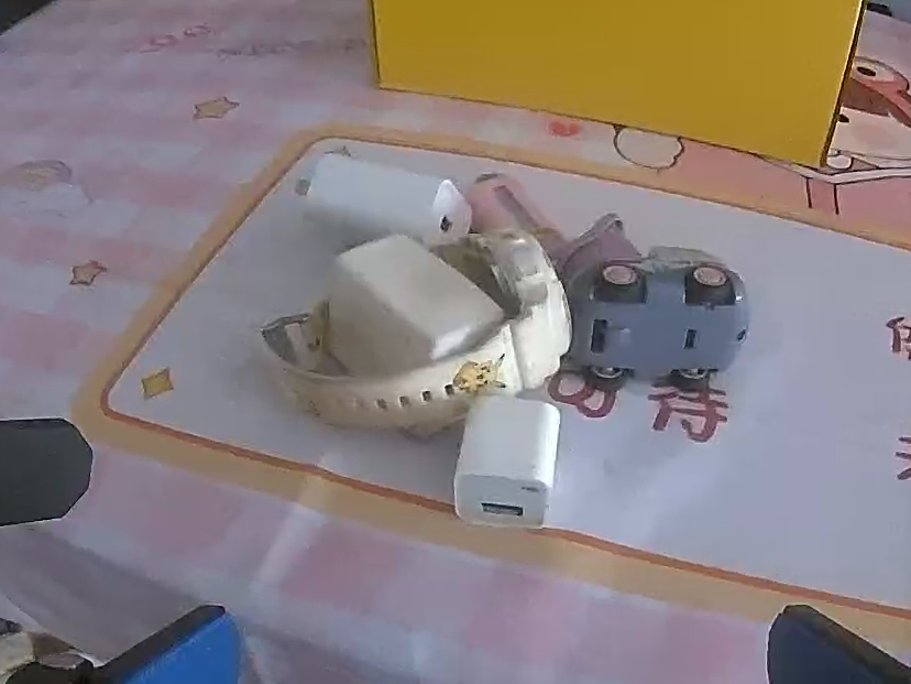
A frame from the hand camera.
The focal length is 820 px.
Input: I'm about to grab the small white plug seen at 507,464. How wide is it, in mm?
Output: Approximately 27 millimeters.
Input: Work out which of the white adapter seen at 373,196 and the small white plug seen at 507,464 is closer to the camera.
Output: The small white plug is nearer the lens.
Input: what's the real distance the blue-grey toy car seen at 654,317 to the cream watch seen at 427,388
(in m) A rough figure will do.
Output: About 0.08 meters, straight-line.
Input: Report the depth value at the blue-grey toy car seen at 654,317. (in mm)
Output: That's 257 millimeters.
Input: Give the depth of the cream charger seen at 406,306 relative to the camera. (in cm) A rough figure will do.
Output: That's 24 centimeters.
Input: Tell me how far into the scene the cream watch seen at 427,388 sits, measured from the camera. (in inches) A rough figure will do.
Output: The depth is 9 inches.
